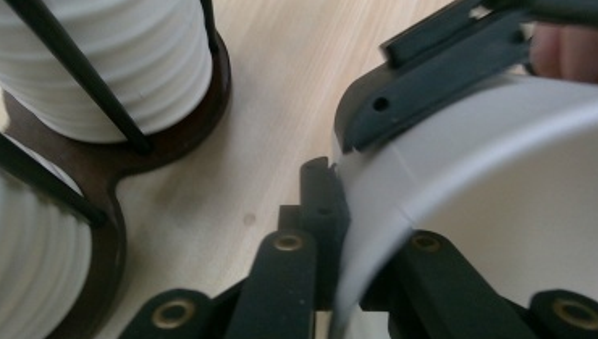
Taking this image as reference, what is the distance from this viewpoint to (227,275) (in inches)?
6.29

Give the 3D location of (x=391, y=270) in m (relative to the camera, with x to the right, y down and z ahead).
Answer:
(0.019, 0.021, 0.072)

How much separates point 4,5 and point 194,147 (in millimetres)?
97

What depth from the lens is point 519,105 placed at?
6.7 cm

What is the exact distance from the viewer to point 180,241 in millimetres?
162

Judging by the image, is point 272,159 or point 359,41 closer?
point 272,159

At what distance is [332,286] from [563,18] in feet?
0.223

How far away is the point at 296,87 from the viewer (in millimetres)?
198

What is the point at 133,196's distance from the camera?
0.167m

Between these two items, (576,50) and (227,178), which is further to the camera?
(227,178)

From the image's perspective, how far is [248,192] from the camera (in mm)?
174

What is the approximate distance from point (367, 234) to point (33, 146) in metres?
0.162

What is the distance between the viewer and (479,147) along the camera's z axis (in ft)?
0.208

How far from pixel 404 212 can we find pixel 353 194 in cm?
1.9

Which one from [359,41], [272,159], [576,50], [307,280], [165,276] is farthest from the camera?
[359,41]

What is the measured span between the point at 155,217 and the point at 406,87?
0.428 ft

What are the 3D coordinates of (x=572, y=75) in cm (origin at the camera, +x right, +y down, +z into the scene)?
(9.5, -3.3, 11.9)

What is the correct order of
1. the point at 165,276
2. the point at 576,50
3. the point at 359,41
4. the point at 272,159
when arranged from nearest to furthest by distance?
1. the point at 576,50
2. the point at 165,276
3. the point at 272,159
4. the point at 359,41

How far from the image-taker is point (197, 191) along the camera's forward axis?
0.171 meters

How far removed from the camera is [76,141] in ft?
0.522

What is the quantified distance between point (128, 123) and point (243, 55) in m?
0.085

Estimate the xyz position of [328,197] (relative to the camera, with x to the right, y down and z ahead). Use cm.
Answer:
(0.7, 0.7, 8.4)

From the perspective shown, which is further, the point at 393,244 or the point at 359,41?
the point at 359,41
